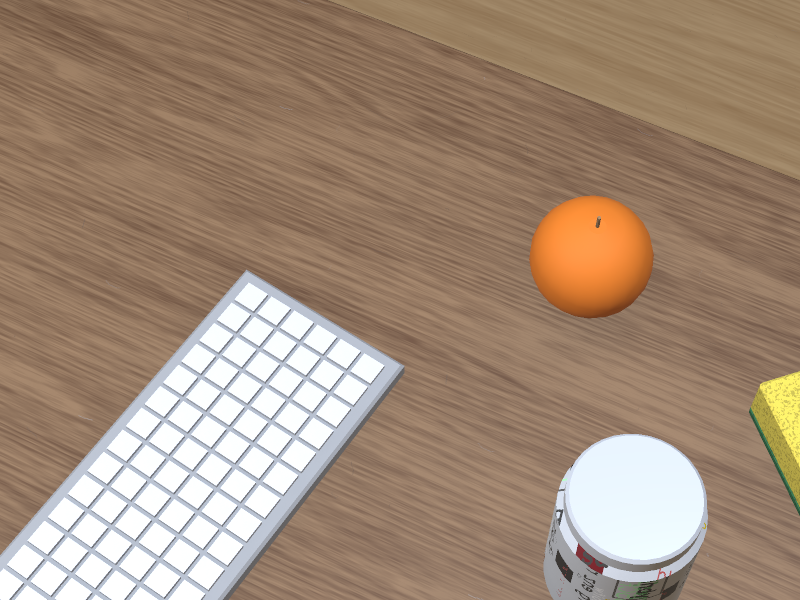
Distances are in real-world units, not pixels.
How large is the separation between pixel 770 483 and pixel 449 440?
20.7 cm

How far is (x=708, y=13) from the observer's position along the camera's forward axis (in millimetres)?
2265

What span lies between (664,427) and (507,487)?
11.2cm

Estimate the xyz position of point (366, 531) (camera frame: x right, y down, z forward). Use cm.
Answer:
(-2.1, 14.5, 103.3)

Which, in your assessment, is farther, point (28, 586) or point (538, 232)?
point (538, 232)

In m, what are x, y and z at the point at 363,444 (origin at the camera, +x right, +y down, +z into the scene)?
(-0.024, 0.093, 1.063)

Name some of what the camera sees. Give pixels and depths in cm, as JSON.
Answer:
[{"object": "jar", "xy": [626, 522], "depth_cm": 91.2}]

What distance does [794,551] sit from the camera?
3.372ft

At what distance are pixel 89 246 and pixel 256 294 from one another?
0.13 meters

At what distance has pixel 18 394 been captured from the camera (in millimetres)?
1080

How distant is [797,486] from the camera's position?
1.03m

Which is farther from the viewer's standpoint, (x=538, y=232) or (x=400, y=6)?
(x=400, y=6)

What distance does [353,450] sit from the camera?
106.1 cm

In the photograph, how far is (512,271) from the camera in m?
1.13

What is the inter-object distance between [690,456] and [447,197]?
0.25 metres

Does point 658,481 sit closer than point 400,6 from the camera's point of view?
Yes

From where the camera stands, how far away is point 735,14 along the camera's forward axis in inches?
89.13

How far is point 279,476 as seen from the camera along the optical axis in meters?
1.03
